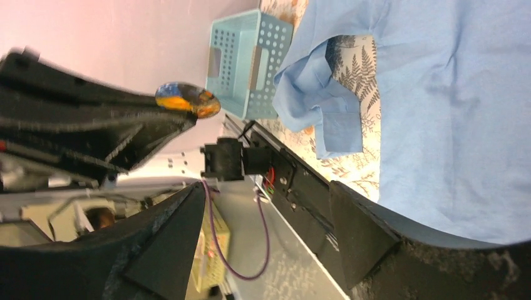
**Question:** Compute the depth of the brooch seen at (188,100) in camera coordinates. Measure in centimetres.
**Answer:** 18.6 cm

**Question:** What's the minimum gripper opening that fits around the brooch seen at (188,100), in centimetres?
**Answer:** 1.9 cm

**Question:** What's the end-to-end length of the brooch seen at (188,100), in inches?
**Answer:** 1.8 in

